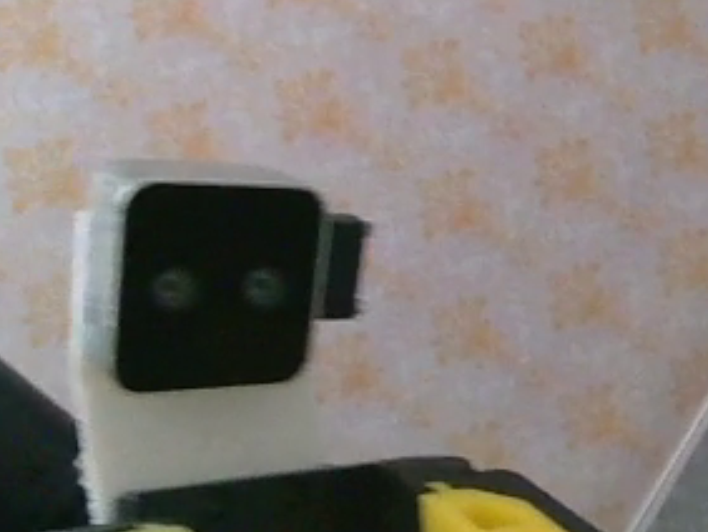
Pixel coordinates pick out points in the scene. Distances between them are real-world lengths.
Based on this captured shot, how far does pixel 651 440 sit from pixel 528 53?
1.040 feet

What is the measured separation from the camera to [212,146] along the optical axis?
0.70 metres

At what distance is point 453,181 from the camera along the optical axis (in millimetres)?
730

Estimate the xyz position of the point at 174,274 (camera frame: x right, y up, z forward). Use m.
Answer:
(-0.033, -0.002, 0.186)

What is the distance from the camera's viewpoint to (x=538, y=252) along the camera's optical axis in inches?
29.23

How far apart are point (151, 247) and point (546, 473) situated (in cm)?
61.9

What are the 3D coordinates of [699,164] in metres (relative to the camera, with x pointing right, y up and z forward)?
(0.273, 0.081, 0.759)

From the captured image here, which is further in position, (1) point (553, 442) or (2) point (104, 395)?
(1) point (553, 442)

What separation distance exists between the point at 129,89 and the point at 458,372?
0.31 metres

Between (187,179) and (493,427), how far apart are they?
0.59 metres

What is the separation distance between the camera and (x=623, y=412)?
2.485 ft

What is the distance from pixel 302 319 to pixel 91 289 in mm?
41

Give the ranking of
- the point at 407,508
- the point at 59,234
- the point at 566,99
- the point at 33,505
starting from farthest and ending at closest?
1. the point at 566,99
2. the point at 59,234
3. the point at 33,505
4. the point at 407,508

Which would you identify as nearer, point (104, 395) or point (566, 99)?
point (104, 395)

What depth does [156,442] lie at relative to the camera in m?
0.20

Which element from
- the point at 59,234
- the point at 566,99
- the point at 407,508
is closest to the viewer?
the point at 407,508

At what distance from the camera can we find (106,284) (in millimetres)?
184

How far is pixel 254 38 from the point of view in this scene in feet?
2.31

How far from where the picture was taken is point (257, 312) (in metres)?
0.20

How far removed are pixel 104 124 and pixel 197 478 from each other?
0.53m

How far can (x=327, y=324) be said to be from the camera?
72.0 centimetres

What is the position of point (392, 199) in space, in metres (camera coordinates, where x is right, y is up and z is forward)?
(0.029, 0.049, 0.724)
